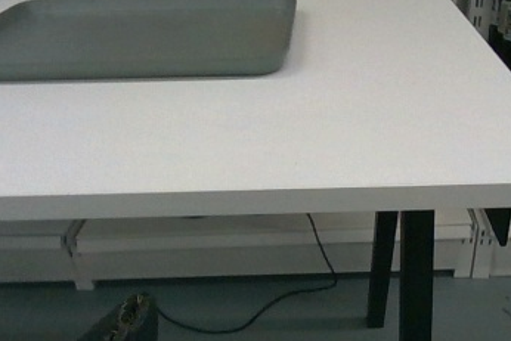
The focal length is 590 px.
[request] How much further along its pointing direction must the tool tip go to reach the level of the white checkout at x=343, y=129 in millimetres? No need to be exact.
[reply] approximately 345 millimeters
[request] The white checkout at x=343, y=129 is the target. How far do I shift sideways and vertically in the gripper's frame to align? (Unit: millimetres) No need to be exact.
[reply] 11 millimeters left and 134 millimeters down
